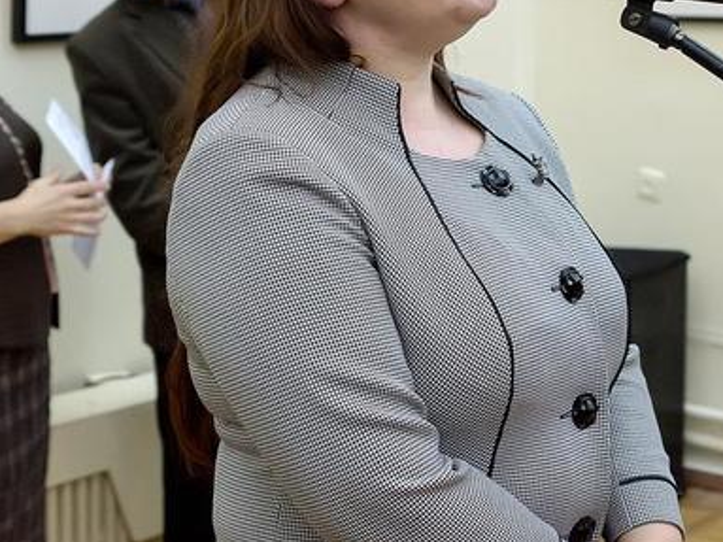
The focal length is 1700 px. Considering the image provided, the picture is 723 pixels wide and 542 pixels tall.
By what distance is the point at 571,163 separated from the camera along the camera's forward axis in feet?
17.1

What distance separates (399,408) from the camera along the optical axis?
4.84 feet

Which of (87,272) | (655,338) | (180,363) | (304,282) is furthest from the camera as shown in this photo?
(655,338)

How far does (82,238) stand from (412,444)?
77.1 inches

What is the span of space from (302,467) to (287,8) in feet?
1.42

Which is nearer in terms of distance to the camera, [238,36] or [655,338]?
[238,36]

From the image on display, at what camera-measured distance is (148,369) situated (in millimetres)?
4183

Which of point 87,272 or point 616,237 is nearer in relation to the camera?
point 87,272

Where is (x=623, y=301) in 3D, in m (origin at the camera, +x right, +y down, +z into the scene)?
(0.27, 0.03, 1.74)

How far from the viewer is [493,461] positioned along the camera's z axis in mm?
1576

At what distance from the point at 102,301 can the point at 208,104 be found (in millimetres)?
2446

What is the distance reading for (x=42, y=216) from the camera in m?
3.12

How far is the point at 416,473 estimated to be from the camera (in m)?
1.47

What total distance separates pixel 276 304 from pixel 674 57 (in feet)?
11.9

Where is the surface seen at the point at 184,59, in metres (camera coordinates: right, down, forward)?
(-0.35, -0.42, 3.38)

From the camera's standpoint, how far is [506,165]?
1698 millimetres

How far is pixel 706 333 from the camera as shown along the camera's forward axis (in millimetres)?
5007

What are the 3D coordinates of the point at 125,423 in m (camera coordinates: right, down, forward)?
(-0.53, 0.34, 3.88)

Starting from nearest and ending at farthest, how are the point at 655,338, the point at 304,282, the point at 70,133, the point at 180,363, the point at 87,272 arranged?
the point at 304,282 < the point at 180,363 < the point at 70,133 < the point at 87,272 < the point at 655,338

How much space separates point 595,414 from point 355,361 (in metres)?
0.31

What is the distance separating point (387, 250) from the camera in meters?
1.52

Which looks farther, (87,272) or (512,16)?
(512,16)

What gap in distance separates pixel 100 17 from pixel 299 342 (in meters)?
2.11
